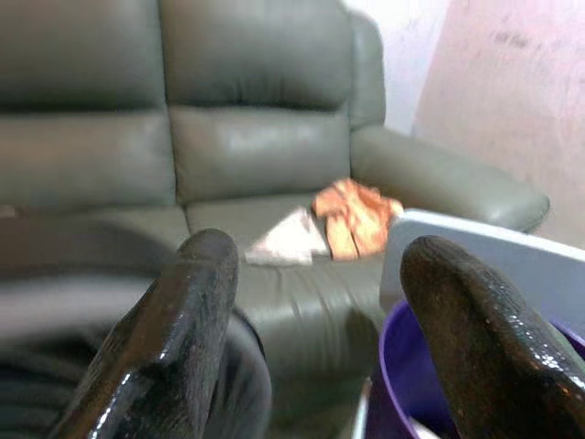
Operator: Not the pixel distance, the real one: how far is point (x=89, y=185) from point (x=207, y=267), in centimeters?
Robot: 91.8 cm.
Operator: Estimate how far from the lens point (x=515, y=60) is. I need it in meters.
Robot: 1.177 m.
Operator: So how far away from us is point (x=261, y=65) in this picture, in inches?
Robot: 36.8 in.
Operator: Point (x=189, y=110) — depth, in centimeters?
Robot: 94.1 cm.
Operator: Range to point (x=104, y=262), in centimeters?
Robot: 14.8 cm.
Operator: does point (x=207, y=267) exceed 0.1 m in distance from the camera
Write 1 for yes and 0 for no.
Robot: 0
